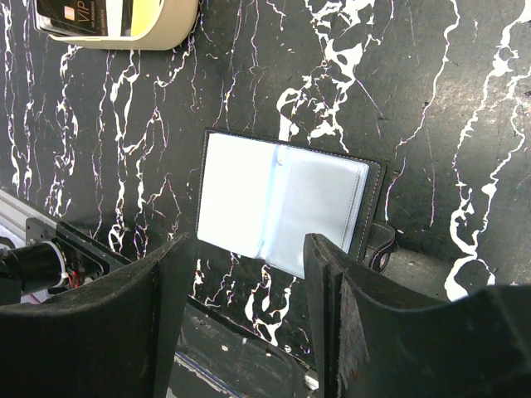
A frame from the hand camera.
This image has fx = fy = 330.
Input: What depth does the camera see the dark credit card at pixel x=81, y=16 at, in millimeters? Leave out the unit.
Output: 330
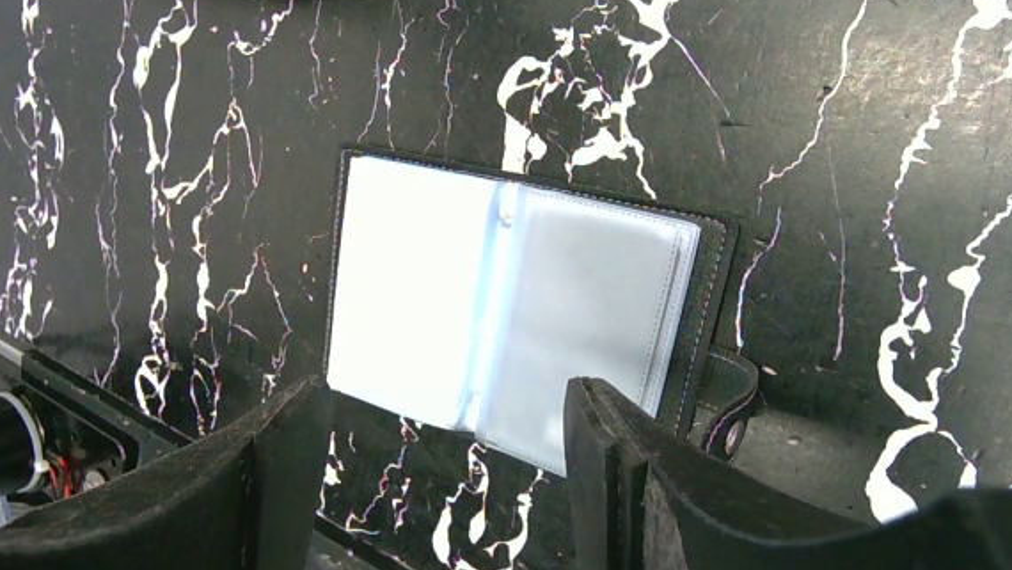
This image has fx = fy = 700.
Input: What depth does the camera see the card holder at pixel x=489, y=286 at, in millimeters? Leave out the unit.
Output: 256
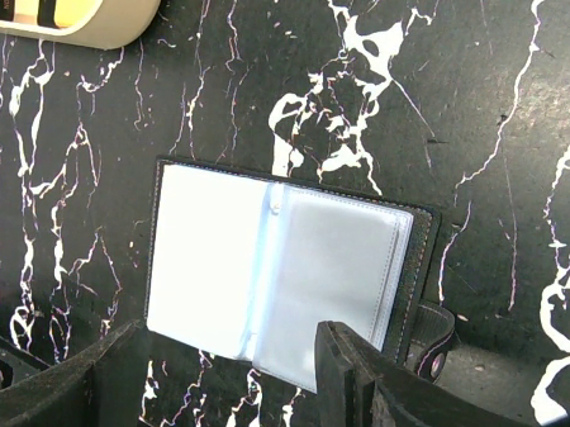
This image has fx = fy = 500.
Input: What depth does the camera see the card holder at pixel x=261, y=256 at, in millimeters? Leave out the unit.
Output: 256
